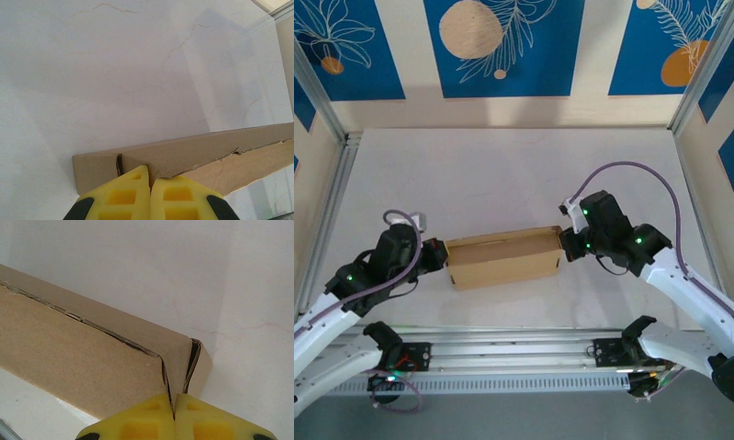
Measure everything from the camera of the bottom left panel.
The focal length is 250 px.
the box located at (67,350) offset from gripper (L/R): left 5.3 centimetres
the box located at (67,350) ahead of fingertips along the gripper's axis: 3.1 centimetres
